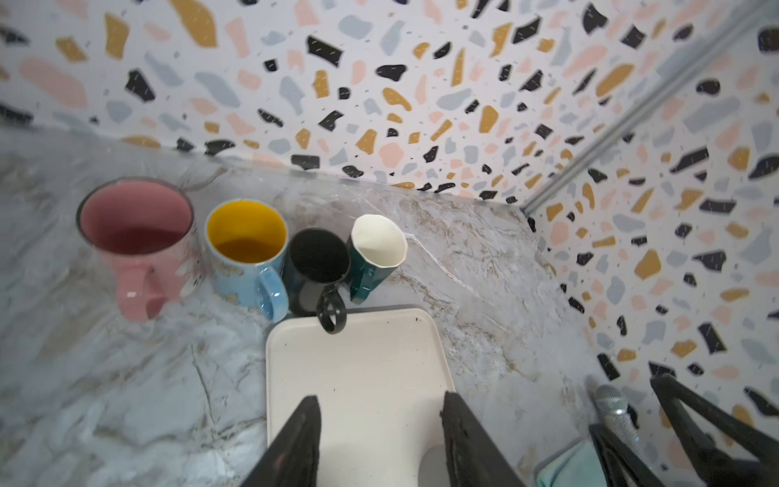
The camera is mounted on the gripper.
how much further does the gripper need to advance to be level with the black mug at 317,264
A: 297 mm B: 187 mm
A: 297 mm
Would the hand remain short of the pink mug at 136,215 following a 500 mm forward move along its axis?
A: Yes B: No
B: No
My fingers vs the black mug at 317,264: how far apart, left to right?
A: left: 95 mm B: right: 95 mm
A: left: 95 mm
